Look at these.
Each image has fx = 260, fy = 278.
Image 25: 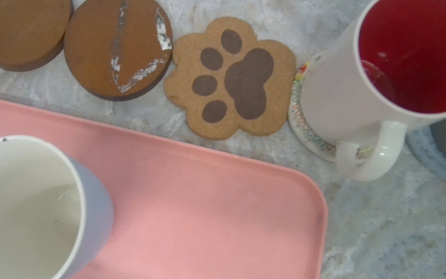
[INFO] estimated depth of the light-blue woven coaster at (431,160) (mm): 277
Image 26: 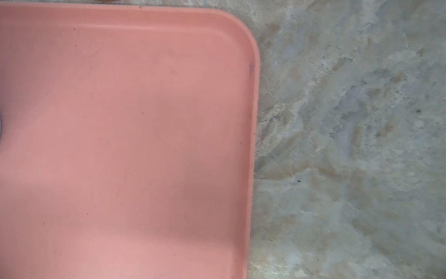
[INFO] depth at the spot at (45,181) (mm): 164
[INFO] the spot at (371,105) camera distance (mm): 206
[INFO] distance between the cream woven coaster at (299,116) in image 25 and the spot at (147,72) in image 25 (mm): 154
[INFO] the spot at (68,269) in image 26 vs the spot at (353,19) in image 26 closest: spot at (68,269) in image 26
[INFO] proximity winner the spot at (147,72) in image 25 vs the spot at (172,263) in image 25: spot at (172,263) in image 25
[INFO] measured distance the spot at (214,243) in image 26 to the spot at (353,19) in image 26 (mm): 175
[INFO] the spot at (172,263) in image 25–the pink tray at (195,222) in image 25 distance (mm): 40
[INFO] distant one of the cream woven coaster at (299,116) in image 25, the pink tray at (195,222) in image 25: cream woven coaster
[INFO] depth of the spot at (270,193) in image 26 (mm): 187
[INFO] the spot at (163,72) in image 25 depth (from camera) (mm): 265
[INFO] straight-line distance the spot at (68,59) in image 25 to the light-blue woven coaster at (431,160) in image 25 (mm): 354
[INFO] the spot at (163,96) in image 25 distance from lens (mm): 263
